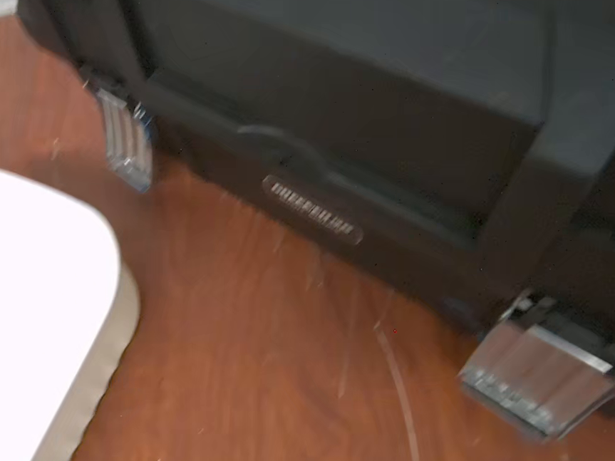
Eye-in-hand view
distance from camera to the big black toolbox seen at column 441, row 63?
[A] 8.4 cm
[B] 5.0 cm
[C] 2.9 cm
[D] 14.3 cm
D
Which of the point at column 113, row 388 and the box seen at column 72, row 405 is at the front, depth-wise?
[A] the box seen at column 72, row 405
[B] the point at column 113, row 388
A
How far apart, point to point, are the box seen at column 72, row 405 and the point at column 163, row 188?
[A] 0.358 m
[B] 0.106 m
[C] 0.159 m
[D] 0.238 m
C
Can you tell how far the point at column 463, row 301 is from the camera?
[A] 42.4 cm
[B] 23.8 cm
B
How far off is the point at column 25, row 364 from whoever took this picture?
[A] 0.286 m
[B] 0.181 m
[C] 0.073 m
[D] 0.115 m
A
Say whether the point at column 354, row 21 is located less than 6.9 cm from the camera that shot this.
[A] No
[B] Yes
A
